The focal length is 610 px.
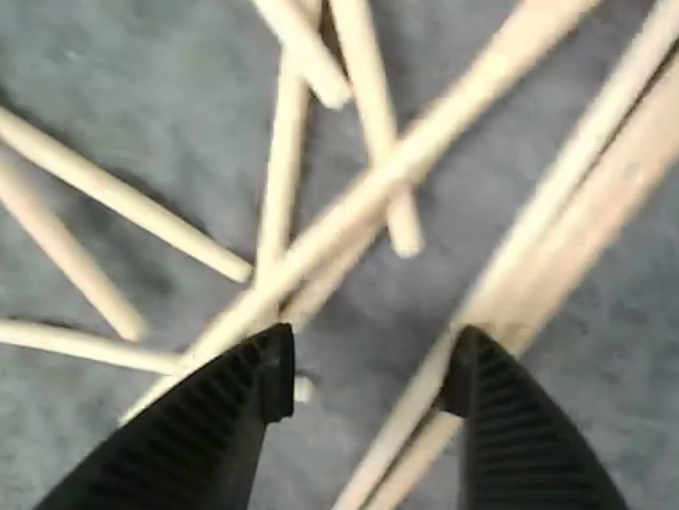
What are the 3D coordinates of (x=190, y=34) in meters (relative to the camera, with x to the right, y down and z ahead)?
(-0.029, -0.043, 0.117)

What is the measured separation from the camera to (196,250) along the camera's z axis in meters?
0.13

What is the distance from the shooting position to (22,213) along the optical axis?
0.409 ft

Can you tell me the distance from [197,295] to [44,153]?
45mm

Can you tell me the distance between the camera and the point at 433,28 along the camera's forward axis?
0.12m

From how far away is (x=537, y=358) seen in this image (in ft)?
0.47

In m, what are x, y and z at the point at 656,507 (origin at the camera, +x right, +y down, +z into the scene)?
(0.082, 0.066, 0.163)

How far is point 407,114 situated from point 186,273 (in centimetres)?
6.2

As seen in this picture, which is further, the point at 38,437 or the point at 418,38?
the point at 38,437

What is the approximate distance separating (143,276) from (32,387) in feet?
0.15

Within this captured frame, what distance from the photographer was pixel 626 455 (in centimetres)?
15.5

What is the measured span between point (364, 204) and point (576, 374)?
0.220ft

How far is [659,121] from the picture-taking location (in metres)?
0.12

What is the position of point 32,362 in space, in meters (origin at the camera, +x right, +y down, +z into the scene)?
(-0.076, 0.027, 0.149)

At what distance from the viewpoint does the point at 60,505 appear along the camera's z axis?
81mm

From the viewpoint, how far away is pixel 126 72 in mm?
119

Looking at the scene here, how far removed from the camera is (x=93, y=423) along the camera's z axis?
0.16m

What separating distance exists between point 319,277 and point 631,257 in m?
0.07

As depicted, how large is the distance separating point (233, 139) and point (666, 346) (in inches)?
4.21

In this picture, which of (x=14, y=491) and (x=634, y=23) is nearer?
(x=634, y=23)
